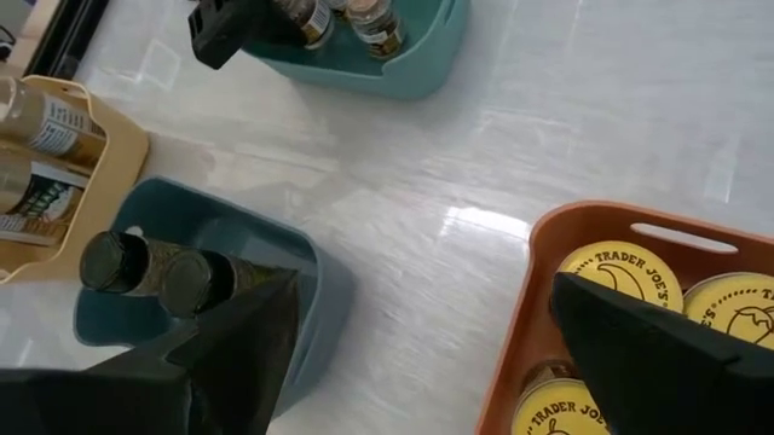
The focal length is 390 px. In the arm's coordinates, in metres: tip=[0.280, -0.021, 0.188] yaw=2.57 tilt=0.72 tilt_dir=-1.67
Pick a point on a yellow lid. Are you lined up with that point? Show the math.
Yellow lid: pixel (619, 265)
Going straight down, the gripper lands at: (506, 311)
Error right in the image ≈ 0.060 m
Error up in the image ≈ 0.015 m
Image right, in the arm's axes = (cos(yaw), sin(yaw)) = (cos(2.57), sin(2.57)) = (-0.841, 0.541)
Image up, in the arm's axes = (-sin(yaw), cos(yaw)) = (-0.541, -0.841)
Move = error right * image right + error up * image up = 0.060 * (-0.841, 0.541) + 0.015 * (-0.541, -0.841) = (-0.059, 0.020) m
New position = tip + move = (0.280, -0.021) + (-0.059, 0.020) = (0.221, -0.001) m
Distance to move = sqrt((-0.059)^2 + 0.020^2) = 0.062 m
Lined up (within 0.02 m)? 0.062 >= 0.02, so no
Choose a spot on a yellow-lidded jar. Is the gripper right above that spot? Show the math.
Yellow-lidded jar: pixel (729, 301)
Going straight down, the gripper lands at: (506, 311)
Error right in the image ≈ 0.097 m
Error up in the image ≈ -0.002 m
Image right, in the arm's axes = (cos(yaw), sin(yaw)) = (cos(2.57), sin(2.57)) = (-0.841, 0.541)
Image up, in the arm's axes = (-sin(yaw), cos(yaw)) = (-0.541, -0.841)
Move = error right * image right + error up * image up = 0.097 * (-0.841, 0.541) + (-0.002) * (-0.541, -0.841) = (-0.080, 0.054) m
New position = tip + move = (0.280, -0.021) + (-0.080, 0.054) = (0.200, 0.033) m
Distance to move = sqrt((-0.080)^2 + 0.054^2) = 0.097 m
Lined up (within 0.02 m)? 0.097 >= 0.02, so no
